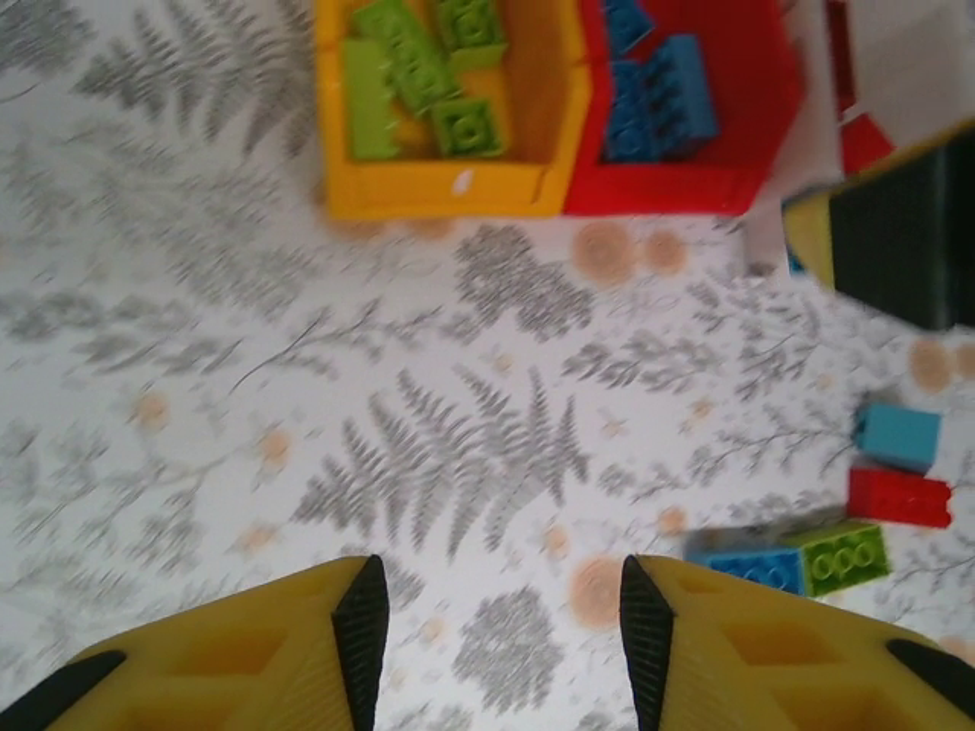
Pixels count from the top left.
(1) Shifting the gripper to the camera's right: is that moving closer to the blue brick at pixel 895,434?
Solution: Yes.
(2) If the items were numbered upward starting from the bottom of the picture, which of the lime green lego at pixel 844,555 or the blue brick at pixel 895,434 gets the smaller number?
Solution: The lime green lego.
